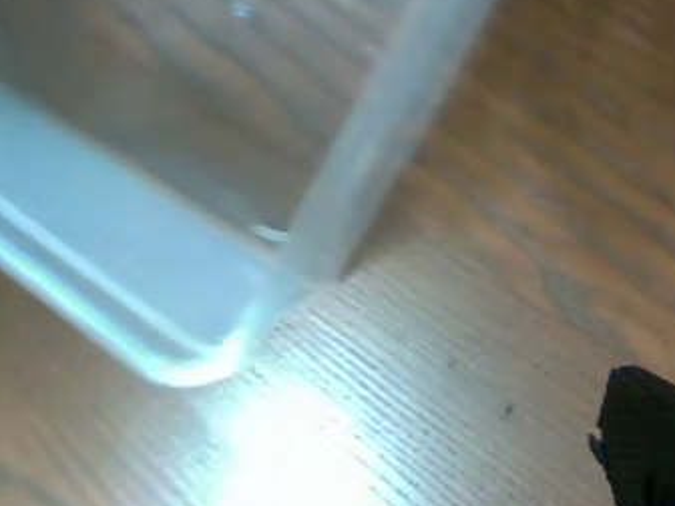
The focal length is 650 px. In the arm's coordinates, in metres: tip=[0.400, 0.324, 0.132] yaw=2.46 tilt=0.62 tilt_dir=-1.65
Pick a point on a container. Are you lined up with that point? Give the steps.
Container: at (49, 229)
Going straight down, the gripper lands at: (436, 314)
Gap right in the picture ≈ -0.098 m
Gap up in the picture ≈ 0.027 m
Picture right, in the arm's axes = (cos(yaw), sin(yaw)) = (cos(2.46), sin(2.46)) = (-0.777, 0.630)
Picture up, in the arm's axes = (-sin(yaw), cos(yaw)) = (-0.630, -0.777)
Move = gap right × picture right + gap up × picture up = -0.098 × (-0.777, 0.630) + 0.027 × (-0.630, -0.777) = (0.059, -0.083) m
New position = tip + move = (0.400, 0.324) + (0.059, -0.083) = (0.459, 0.241) m
Length of the move = √(0.059² + (-0.083)²) = 0.102 m
Lined up (within 0.02 m)? 0.102 ≥ 0.02, so no
